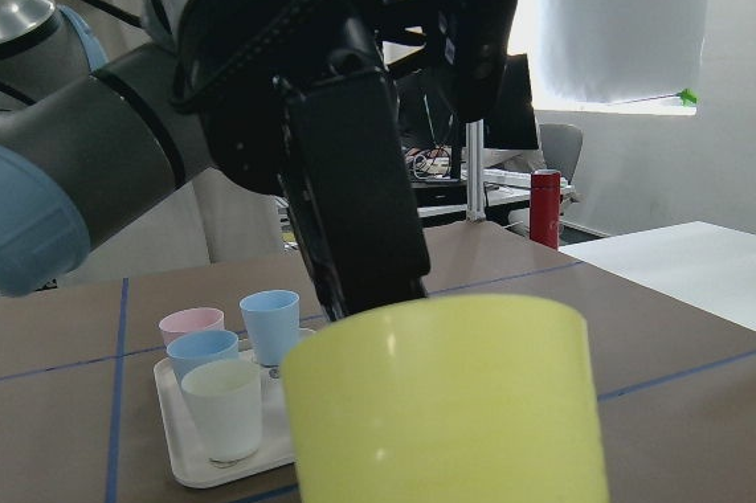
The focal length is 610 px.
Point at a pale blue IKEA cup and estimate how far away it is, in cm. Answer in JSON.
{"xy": [270, 310], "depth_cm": 76.9}
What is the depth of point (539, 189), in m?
1.330
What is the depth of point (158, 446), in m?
0.652
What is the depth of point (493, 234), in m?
1.339
